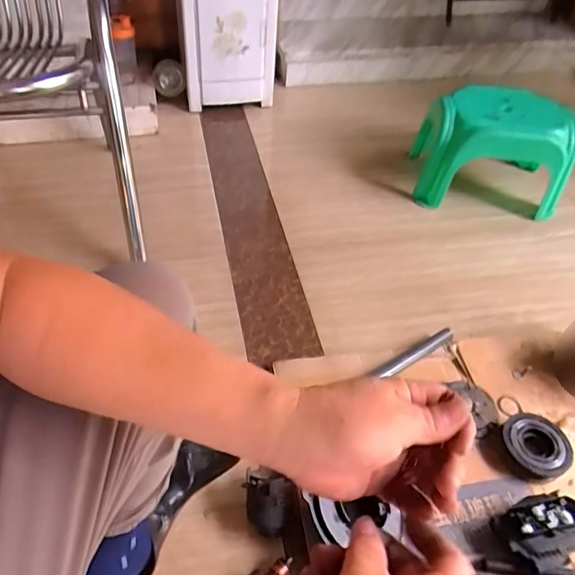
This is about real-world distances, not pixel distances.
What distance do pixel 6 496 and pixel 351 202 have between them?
115.4cm

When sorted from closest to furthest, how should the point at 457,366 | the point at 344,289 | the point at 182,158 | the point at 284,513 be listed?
1. the point at 284,513
2. the point at 457,366
3. the point at 344,289
4. the point at 182,158

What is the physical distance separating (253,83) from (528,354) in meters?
1.258

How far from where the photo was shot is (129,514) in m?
0.525

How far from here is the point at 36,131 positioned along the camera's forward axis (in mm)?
1289

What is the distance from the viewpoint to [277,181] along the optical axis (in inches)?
54.24

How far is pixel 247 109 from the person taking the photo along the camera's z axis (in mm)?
1688

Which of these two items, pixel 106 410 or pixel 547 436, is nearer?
pixel 106 410

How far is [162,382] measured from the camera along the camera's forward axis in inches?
11.99

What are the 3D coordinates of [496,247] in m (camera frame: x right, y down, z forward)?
(0.528, -0.101, 1.264)

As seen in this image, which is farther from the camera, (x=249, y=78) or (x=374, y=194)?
(x=249, y=78)

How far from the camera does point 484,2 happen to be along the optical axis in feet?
7.913

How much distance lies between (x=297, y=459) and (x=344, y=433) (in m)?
0.036

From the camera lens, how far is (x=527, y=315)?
43.28 inches

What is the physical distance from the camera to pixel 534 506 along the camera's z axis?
0.723 meters

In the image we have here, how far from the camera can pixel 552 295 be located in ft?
3.790

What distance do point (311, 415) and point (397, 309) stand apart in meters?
0.819

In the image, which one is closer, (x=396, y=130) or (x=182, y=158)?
(x=182, y=158)

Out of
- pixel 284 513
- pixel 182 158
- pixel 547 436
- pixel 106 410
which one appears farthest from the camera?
pixel 182 158

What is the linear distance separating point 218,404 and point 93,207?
108.3 centimetres

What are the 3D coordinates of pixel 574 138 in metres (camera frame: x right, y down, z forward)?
(0.741, -0.389, 1.308)

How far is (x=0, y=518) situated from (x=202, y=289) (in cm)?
73.8

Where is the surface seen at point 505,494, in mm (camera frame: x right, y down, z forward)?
(340, 326, 789)
